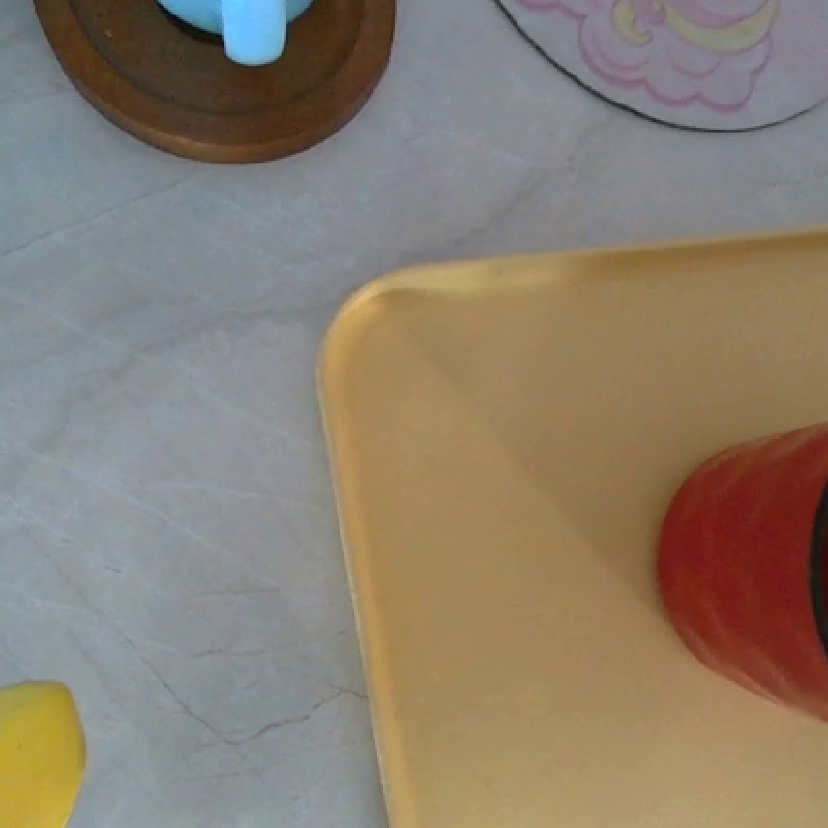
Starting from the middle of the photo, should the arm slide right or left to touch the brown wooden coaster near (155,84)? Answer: Left.
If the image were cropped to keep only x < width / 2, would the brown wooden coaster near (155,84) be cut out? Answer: No.
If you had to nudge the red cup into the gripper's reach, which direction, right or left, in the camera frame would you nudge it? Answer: Left.
